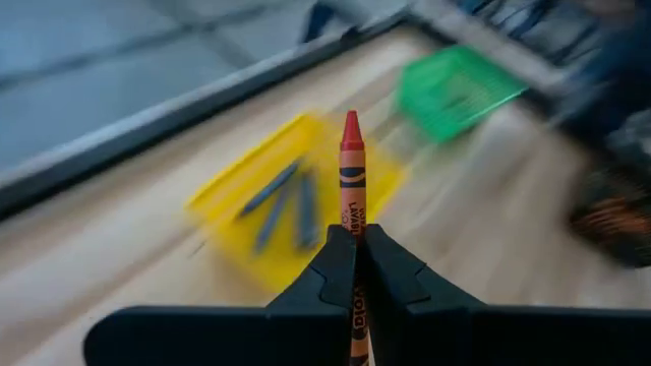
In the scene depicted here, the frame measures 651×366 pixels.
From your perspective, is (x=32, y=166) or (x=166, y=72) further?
(x=166, y=72)

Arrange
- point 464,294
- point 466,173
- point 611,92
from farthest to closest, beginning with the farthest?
point 611,92, point 466,173, point 464,294

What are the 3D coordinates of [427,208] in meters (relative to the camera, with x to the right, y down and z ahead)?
(0.108, 0.025, 0.355)

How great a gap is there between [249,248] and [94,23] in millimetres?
2018

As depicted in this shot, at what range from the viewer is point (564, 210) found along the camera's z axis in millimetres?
410

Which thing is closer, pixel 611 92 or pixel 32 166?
pixel 32 166

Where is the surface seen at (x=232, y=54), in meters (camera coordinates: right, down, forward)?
(-0.530, -0.731, 1.824)

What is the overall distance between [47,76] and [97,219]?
161.9 cm

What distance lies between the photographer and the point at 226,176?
250 mm

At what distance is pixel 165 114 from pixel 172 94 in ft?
4.553

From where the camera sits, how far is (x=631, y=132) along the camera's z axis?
504mm

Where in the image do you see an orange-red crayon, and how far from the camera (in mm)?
(352,174), 98 mm

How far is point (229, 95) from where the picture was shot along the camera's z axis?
0.358 meters

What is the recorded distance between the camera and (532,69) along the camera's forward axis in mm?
614

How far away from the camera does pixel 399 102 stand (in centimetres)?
44.4

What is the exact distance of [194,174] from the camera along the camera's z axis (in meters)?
0.306

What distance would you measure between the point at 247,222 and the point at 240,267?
41 mm

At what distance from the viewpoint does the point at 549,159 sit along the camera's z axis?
0.471 metres
